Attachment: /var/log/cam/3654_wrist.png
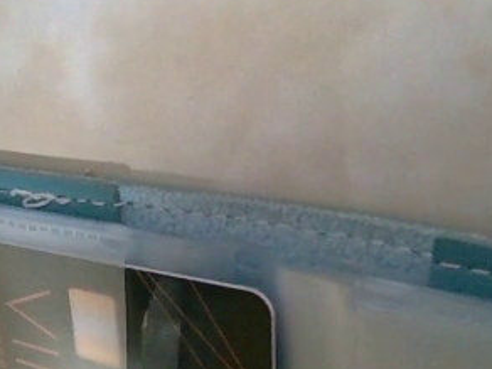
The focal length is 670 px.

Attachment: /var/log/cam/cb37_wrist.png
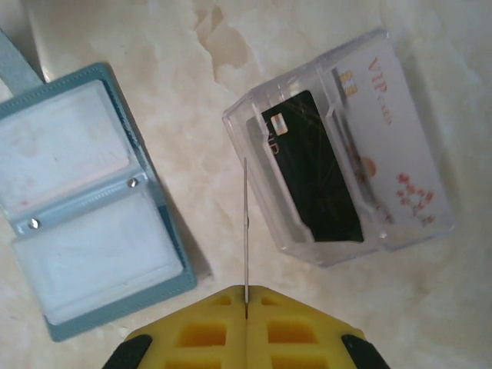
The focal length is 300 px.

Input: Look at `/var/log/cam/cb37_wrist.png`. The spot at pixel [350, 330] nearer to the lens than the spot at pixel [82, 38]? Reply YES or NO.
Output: YES
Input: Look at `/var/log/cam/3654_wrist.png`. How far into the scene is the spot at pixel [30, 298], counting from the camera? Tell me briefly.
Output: Somewhere near 100 mm.
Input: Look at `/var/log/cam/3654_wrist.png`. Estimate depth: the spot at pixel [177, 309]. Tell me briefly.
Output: Somewhere near 87 mm.
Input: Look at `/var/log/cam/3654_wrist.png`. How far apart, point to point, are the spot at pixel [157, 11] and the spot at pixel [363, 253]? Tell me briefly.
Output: Estimated: 39 mm.
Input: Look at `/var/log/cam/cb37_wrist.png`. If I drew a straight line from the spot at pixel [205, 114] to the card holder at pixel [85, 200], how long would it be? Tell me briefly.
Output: They're about 97 mm apart.
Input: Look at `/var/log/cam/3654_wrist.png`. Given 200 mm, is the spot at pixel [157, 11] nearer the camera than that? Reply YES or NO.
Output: YES
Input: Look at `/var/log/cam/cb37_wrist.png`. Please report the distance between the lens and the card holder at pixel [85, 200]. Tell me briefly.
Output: Close to 198 mm.
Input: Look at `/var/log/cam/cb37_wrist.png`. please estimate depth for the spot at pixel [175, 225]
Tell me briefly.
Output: Looks like 205 mm.
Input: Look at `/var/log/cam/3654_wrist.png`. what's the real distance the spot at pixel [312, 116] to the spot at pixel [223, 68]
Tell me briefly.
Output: Approximately 13 mm.
